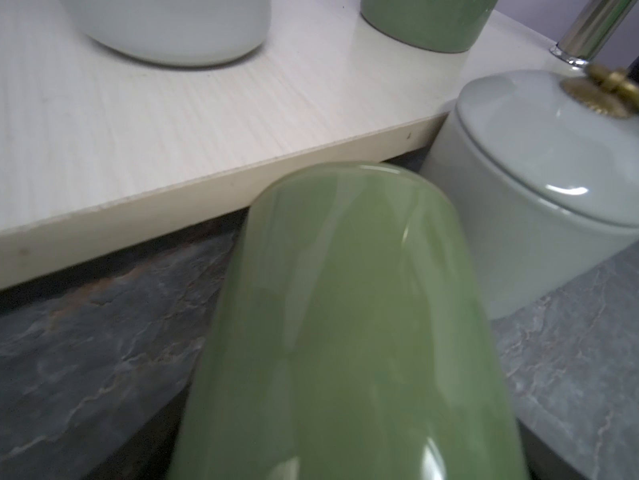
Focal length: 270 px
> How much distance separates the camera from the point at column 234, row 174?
Roughly 0.077 meters.
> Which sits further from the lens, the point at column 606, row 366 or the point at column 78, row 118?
The point at column 606, row 366.
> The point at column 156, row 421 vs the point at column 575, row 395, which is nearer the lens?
The point at column 156, row 421.
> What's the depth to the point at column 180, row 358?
Roughly 0.106 meters.
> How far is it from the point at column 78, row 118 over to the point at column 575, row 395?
Roughly 0.215 meters.
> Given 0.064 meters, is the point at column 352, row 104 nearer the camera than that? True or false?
False.
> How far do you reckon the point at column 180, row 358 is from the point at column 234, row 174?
Roughly 0.073 meters.
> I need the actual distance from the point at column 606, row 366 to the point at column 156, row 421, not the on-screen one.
Roughly 0.197 meters.
